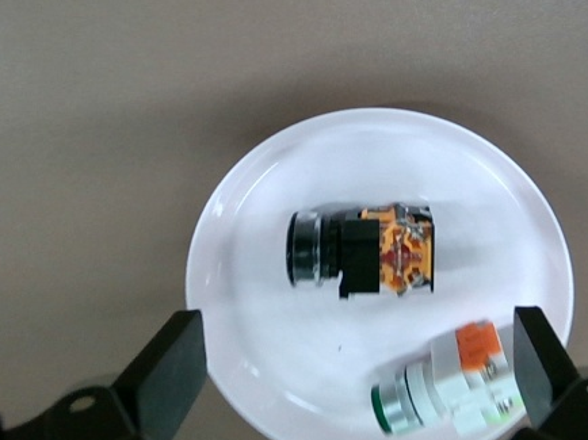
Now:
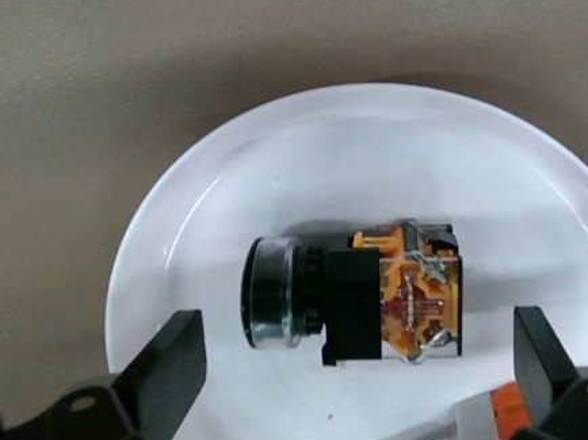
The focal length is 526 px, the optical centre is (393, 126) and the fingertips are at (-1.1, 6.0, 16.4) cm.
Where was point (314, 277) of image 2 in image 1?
[335, 238]
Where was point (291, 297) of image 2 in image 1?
[320, 251]
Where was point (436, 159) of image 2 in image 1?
[420, 161]
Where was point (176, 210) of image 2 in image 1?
[239, 192]
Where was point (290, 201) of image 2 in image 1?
[318, 187]
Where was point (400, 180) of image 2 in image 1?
[394, 175]
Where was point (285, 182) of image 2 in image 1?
[314, 174]
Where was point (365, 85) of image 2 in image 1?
[371, 109]
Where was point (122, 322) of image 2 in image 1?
[197, 274]
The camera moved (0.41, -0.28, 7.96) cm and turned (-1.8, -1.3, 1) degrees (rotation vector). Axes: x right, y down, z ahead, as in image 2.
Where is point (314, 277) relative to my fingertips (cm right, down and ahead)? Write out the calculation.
In image 1: (335, 238)
Lens distortion: small
Corrected for the turn = (335, 238) rotated by (1.8, 1.3, -1) degrees = (349, 221)
Disparity in y = 221 - 277 = -56 px
Pixels from centre = 221 - 126 = 95 px
Depth = (focal length · move down - pixels from centre · move ahead) / disparity = (526 · (-0.28) - 95 · 7.96) / (-56) = (-147.28 - 756.2) / (-56) = -903.48 / (-56) = 16.1 cm
Right of the camera = (x - centre x) · depth / focal length = (314 - 393) · 16.1 / 526 = -2.4 cm
Down from the camera = (y - centre y) · depth / focal length = (277 - 126) · 16.1 / 526 = 4.6 cm
Offset = (right, down, depth) - fingertips = (-2.4, 4.6, 16.1) - (-1.1, 6.0, 16.4) = (-1.3, -1.4, -0.3) cm
Between the fingers? maybe
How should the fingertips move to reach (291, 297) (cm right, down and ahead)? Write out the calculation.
In image 1: (320, 251)
Lens distortion: small
Corrected for the turn = (320, 251) rotated by (1.8, 1.3, -1) degrees = (335, 234)
Disparity in y = 234 - 297 = -63 px
Pixels from centre = 234 - 126 = 108 px
Depth = (focal length · move down - pixels from centre · move ahead) / disparity = (526 · (-0.28) - 108 · 7.96) / (-63) = (-147.28 - 859.68) / (-63) = -1006.96 / (-63) = 16.0 cm
Right of the camera = (x - centre x) · depth / focal length = (291 - 393) · 16.0 / 526 = -3.1 cm
Down from the camera = (y - centre y) · depth / focal length = (297 - 126) · 16.0 / 526 = 5.2 cm
Offset = (right, down, depth) - fingertips = (-3.1, 5.2, 16.0) - (-1.1, 6.0, 16.4) = (-2.0, -0.8, -0.4) cm
Between the fingers? maybe
